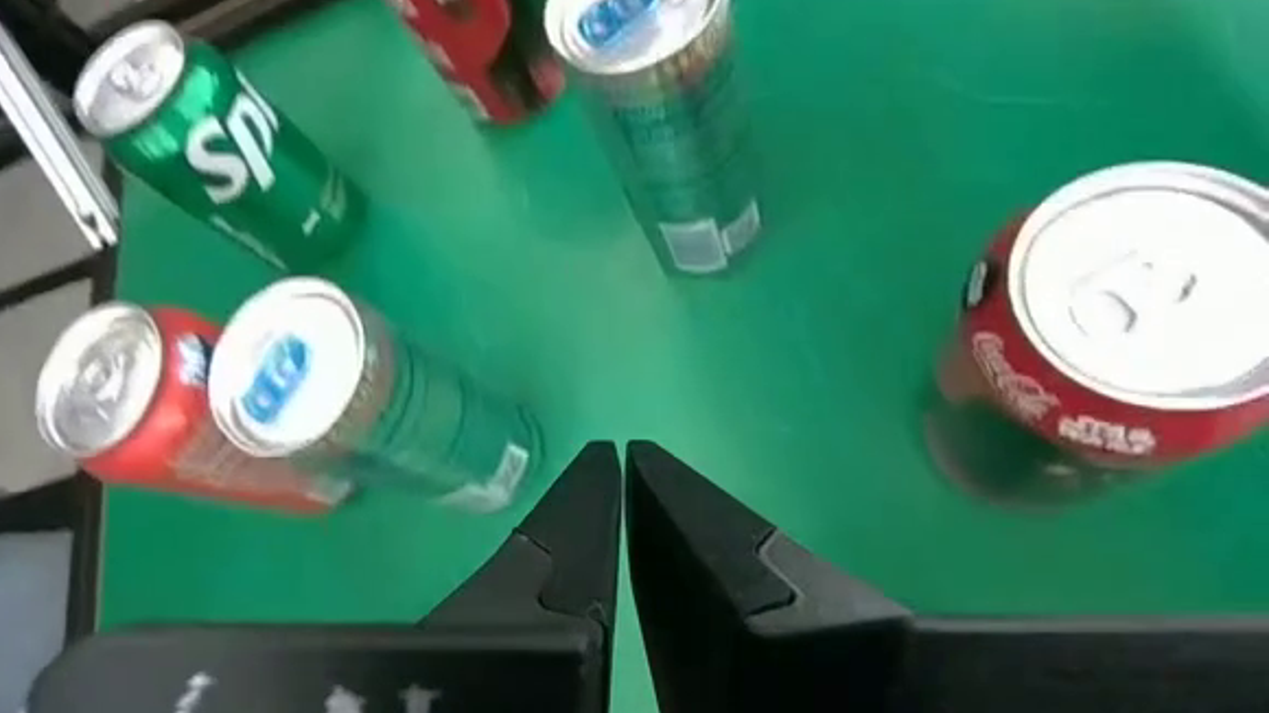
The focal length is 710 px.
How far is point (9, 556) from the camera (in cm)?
39.6
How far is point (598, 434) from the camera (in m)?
0.302
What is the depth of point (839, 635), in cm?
4.0
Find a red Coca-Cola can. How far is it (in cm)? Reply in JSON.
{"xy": [123, 375], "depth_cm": 23.7}
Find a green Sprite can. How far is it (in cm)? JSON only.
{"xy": [182, 119], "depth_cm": 28.6}
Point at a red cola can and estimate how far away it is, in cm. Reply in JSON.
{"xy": [1105, 357], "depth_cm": 14.3}
